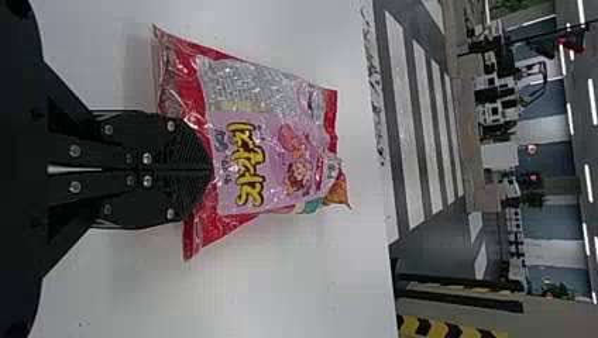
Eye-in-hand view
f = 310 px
The distance of the surface at (492, 97) from the surface at (368, 283) is about 9074 mm.
Between the surface at (380, 266) and the surface at (395, 242), the object deeper in the scene is the surface at (395, 242).
Relative to the camera, the surface at (492, 97) sits at a depth of 7929 mm.
In camera coordinates, the surface at (368, 283) has a depth of 511 mm.
